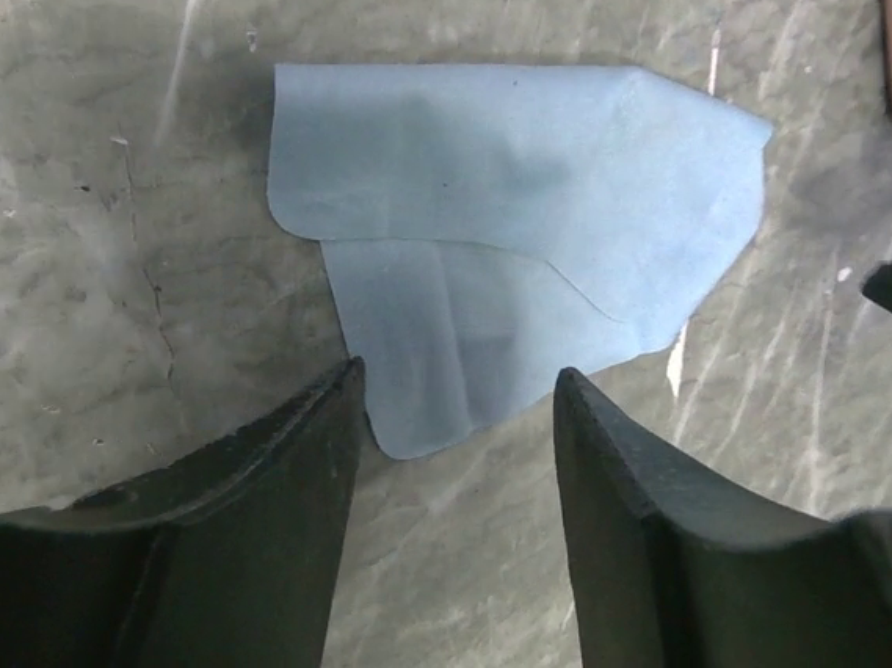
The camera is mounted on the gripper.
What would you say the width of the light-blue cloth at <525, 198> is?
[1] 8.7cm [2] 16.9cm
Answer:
1
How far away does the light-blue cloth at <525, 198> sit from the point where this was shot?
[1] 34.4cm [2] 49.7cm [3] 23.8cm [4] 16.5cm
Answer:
4
